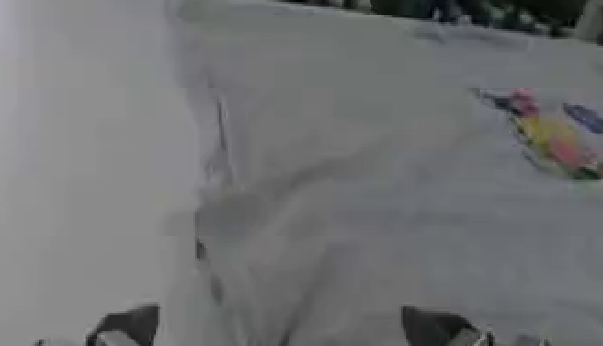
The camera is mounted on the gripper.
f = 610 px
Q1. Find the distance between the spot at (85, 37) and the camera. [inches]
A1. 19.6 in

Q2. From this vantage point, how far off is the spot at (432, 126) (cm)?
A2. 49.3 cm

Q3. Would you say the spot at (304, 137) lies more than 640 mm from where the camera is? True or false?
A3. false

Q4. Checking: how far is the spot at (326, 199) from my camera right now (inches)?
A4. 14.8 in

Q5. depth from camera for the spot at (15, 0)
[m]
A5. 0.534 m

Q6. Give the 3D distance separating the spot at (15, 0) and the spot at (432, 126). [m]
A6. 0.387 m

